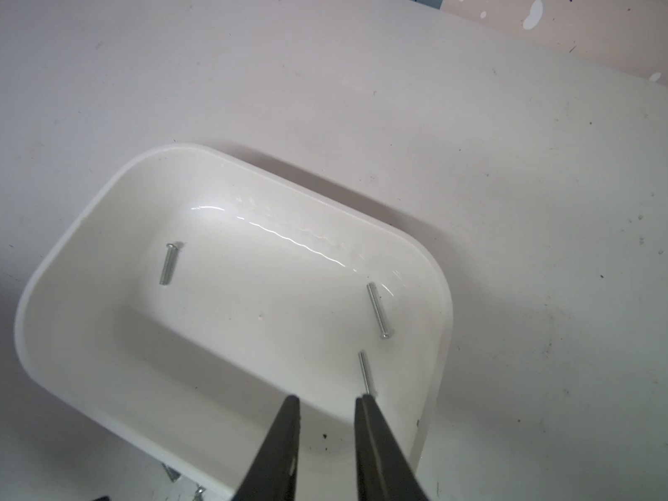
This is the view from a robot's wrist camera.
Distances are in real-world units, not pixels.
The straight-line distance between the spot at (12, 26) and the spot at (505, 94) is sixty centimetres.
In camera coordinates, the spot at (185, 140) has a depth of twenty-eight centimetres.
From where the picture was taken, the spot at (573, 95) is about thirty-five centimetres away.
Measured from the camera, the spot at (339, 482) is twenty centimetres away.
